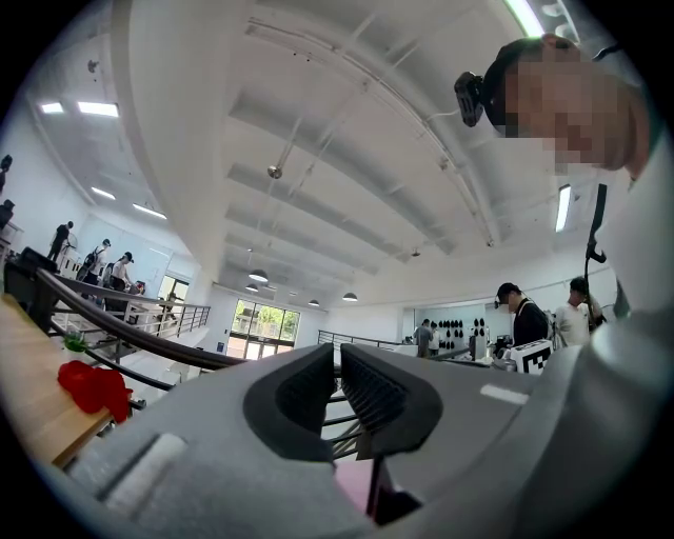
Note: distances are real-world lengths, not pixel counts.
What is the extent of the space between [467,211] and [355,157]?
273.3 centimetres

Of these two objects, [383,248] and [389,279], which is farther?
[389,279]

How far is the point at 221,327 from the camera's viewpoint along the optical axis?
634.7cm

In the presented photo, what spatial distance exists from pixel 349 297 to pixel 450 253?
3.896 m

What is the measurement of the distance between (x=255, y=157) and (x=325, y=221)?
7.448 feet

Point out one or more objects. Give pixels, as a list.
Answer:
- pink garment [352, 486]

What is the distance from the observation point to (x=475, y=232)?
3.442 meters

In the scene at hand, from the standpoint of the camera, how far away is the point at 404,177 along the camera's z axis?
2.622m

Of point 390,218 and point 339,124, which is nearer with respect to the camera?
point 339,124

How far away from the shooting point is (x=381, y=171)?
261.4 cm

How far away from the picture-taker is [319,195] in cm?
357.6

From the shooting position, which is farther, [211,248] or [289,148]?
[211,248]

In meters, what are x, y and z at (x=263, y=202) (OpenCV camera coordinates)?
(-1.964, -1.762, 3.889)

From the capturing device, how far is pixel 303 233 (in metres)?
5.170

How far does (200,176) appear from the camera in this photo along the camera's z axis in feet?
6.818

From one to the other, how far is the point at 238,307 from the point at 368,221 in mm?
6937

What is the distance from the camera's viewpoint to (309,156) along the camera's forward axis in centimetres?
243.4

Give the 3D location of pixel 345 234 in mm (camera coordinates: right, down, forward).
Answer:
(281, -1058, 4896)
